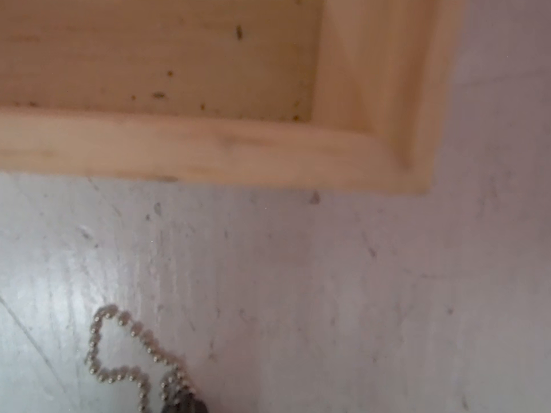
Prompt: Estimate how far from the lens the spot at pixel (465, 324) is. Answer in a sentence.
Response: The distance from the camera to the spot at pixel (465, 324) is 102 mm.

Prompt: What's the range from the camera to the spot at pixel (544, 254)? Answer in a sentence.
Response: The camera sees the spot at pixel (544, 254) at a depth of 100 mm.

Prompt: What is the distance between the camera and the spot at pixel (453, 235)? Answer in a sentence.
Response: The camera sees the spot at pixel (453, 235) at a depth of 97 mm.

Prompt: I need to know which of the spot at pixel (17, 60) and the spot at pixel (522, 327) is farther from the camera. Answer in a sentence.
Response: Of the spot at pixel (17, 60) and the spot at pixel (522, 327), the more remote from the camera is the spot at pixel (522, 327).

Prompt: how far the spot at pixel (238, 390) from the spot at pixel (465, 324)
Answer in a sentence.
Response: The real-world distance between the spot at pixel (238, 390) and the spot at pixel (465, 324) is approximately 56 mm.

